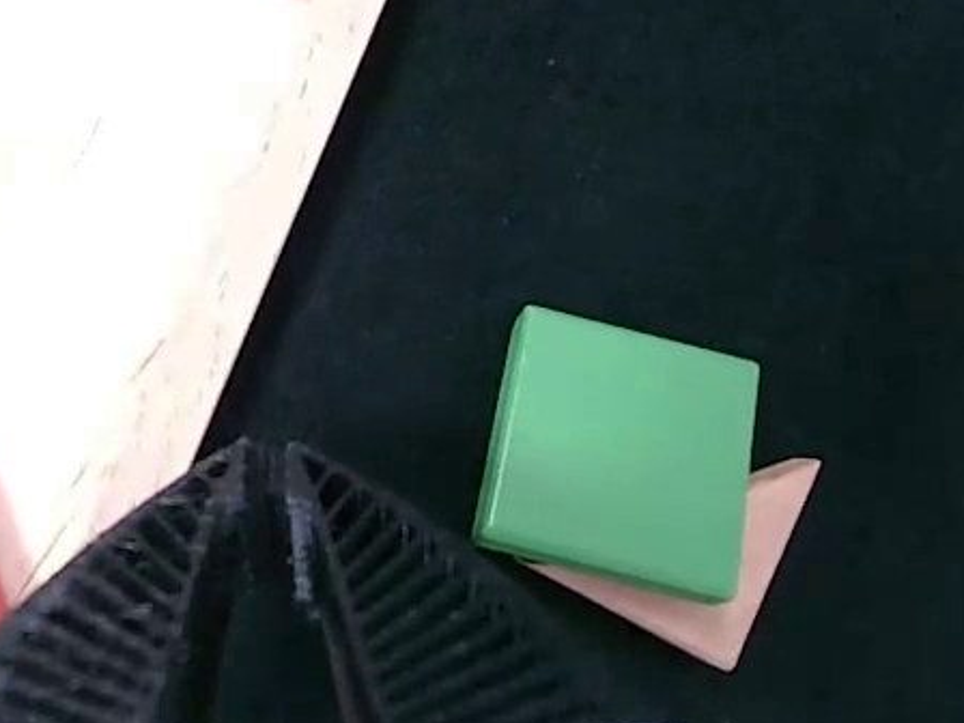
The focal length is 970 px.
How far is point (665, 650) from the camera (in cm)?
14.7
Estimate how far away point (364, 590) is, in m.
0.10
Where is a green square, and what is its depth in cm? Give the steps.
Pixel: (622, 450)
Opposite edges: (493, 424), (746, 485)
Span in the image = sqrt((746 - 493)^2 + (485 - 424)^2) = 260 px
Real span: about 3.6 cm
Distance = focal length * real span / span in the image = 970 * 3.6 / 260 = 13.4 cm
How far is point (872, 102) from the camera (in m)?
0.16
